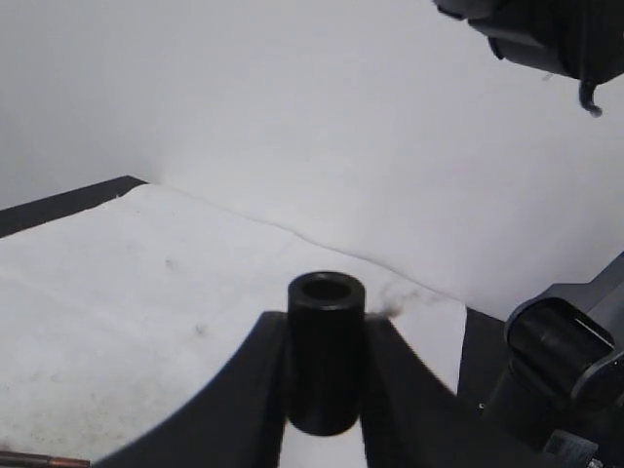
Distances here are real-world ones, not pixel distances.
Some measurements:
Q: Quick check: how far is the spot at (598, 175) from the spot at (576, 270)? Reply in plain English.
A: Going straight from the spot at (598, 175) to the spot at (576, 270) covers 14.3 cm.
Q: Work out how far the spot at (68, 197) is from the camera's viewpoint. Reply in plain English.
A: Seen from the camera, the spot at (68, 197) lies at a depth of 77.4 cm.
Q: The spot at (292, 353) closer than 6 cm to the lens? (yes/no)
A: No
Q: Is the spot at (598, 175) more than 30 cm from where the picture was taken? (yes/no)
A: Yes
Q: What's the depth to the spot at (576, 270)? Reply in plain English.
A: From the viewpoint of this photo, the spot at (576, 270) is 67.8 cm away.
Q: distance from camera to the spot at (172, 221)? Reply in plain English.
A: The distance from the camera to the spot at (172, 221) is 79.4 cm.
